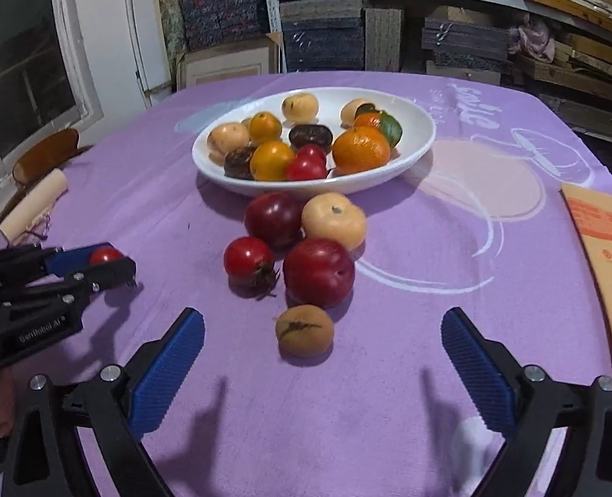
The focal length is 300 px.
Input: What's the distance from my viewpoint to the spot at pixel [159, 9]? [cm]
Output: approx. 108.0 cm
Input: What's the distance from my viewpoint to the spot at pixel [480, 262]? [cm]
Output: approx. 17.9 cm
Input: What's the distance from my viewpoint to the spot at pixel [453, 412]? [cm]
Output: approx. 11.7 cm
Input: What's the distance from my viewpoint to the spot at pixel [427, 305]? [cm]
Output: approx. 16.4 cm
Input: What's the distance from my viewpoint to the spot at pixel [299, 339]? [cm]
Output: approx. 13.9 cm
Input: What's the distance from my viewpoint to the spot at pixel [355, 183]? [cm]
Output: approx. 20.4 cm
